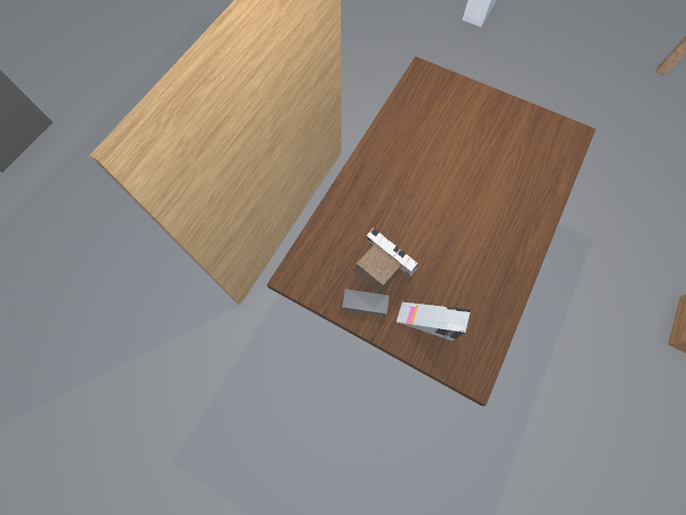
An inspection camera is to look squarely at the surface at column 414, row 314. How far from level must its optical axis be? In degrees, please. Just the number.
52
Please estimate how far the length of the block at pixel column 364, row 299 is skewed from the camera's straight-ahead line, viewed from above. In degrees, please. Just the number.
81
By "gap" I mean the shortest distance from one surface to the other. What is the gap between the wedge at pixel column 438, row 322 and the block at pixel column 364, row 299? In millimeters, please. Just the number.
28
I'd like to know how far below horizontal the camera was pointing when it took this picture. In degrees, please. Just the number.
69
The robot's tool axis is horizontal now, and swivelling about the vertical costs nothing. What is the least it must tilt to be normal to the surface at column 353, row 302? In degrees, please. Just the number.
89
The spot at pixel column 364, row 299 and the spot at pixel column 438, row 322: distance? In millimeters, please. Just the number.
179
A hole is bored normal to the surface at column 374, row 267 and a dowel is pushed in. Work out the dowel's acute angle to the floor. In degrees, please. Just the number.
89
